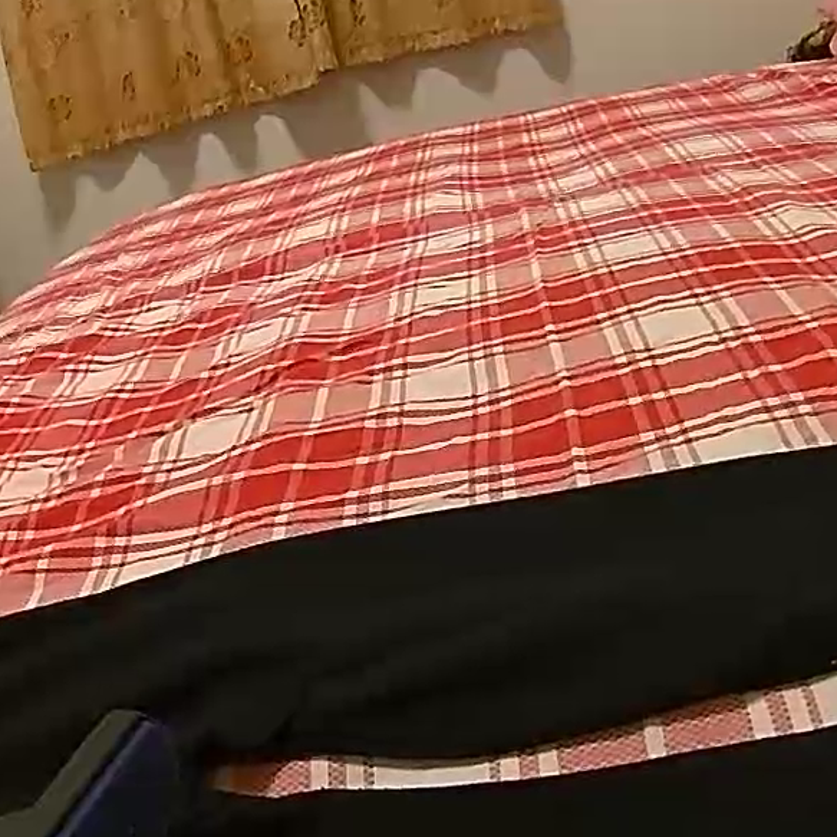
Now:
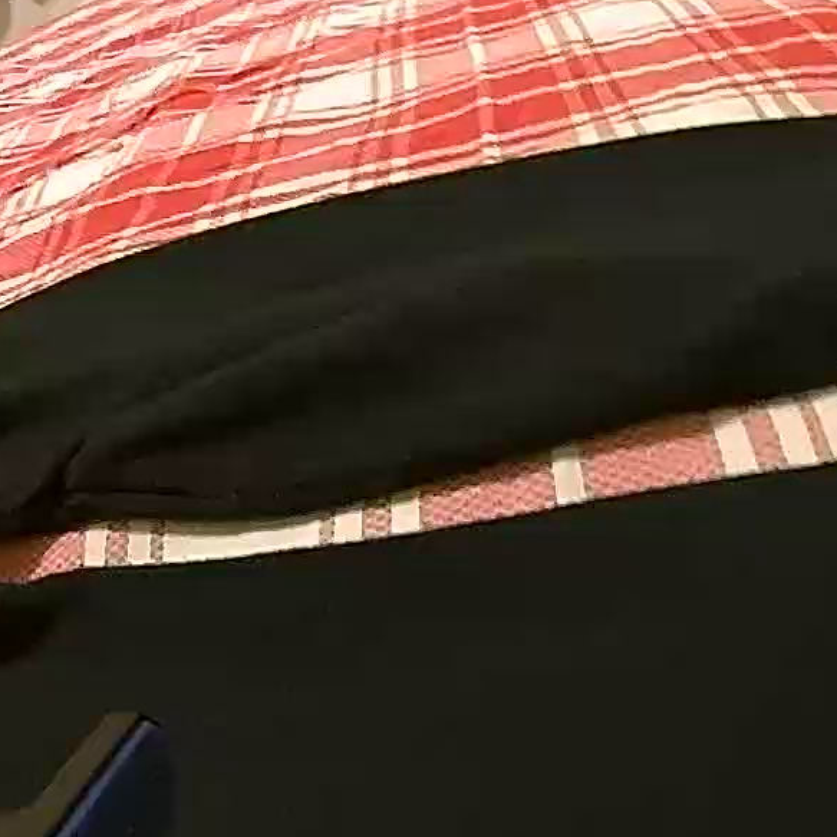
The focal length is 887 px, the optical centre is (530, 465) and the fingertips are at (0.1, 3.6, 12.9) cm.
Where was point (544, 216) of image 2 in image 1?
[627, 545]
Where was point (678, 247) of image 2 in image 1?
[725, 578]
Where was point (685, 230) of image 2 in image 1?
[730, 561]
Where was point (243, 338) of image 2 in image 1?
[419, 628]
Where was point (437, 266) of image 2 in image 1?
[556, 582]
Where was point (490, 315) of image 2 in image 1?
[600, 628]
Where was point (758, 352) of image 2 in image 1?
[778, 660]
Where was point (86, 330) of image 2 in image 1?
[278, 602]
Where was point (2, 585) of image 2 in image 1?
[248, 798]
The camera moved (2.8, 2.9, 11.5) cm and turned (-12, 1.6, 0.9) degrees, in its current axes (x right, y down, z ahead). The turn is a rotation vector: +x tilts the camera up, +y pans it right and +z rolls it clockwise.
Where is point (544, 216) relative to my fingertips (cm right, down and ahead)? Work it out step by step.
In image 1: (627, 545)
Lens distortion: small
Without the rotation = (627, 545) rotated by (12, -1.6, -0.9) degrees = (602, 357)
Parallax in y = 357 - 216 = 141 px
Pixels from centre = 357 - 465 = -108 px
Depth = (focal length · move down - pixels from centre · move ahead) / parallax = (887 · 2.9 - (-108) · 11.5) / 141 = (2572.3 - (-1242)) / 141 = 3814.3 / 141 = 27.1 cm
Right of the camera ≈ 0.4 cm
Down from the camera ≈ -7.8 cm
Offset = (right, down, depth) - fingertips = (0.4, -7.8, 27.1) - (0.1, 3.6, 12.9) = (0.3, -11.4, 14.2) cm
Between the fingers? no
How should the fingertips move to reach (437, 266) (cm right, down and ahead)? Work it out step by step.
In image 1: (556, 582)
Lens distortion: small
Without the rotation = (556, 582) rotated by (12, -1.6, -0.9) degrees = (531, 395)
Parallax in y = 395 - 266 = 129 px
Pixels from centre = 395 - 465 = -70 px
Depth = (focal length · move down - pixels from centre · move ahead) / parallax = (887 · 2.9 - (-70) · 11.5) / 129 = (2572.3 - (-805)) / 129 = 3377.3 / 129 = 26.2 cm
Right of the camera = (x - centre x) · depth / focal length = (437 - 530) · 26.2 / 887 = -2.7 cm
Down from the camera = (y - centre y) · depth / focal length = (266 - 465) · 26.2 / 887 = -5.9 cm
Offset = (right, down, depth) - fingertips = (-2.7, -5.9, 26.2) - (0.1, 3.6, 12.9) = (-2.8, -9.5, 13.3) cm
Between the fingers? no
